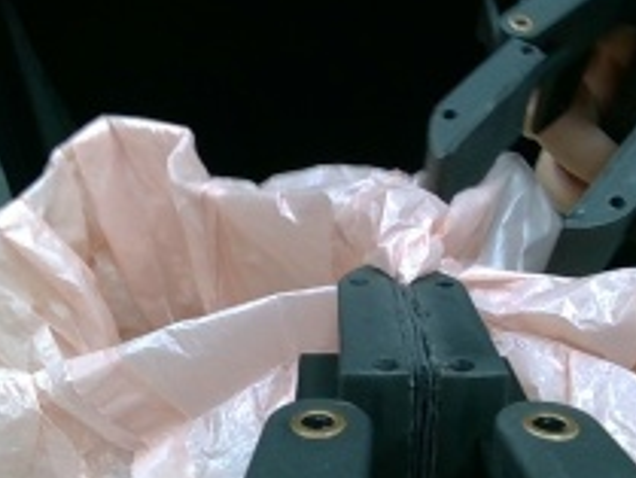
(1) Is pixel x=214, y=111 less than 800 millimeters from the camera? Write 1 for yes and 0 for no.
Solution: 0
(2) What's the as-the-crow-flies distance from pixel x=500, y=226 to pixel x=397, y=80?
Solution: Around 1116 millimeters, point to point.
(3) I want to know how far pixel x=397, y=80 is from the camera.
Solution: Close to 1242 millimeters.
(4) Please compare pixel x=384, y=409 and pixel x=594, y=336 and say which is nearer to the camera.
Solution: Pixel x=384, y=409.
(5) How much farther away does pixel x=500, y=226 sit than pixel x=378, y=290?
Solution: Just about 47 millimeters.
(6) If I'm looking through this camera, how far away is pixel x=591, y=25?
Solution: It's roughly 193 millimeters from the lens.
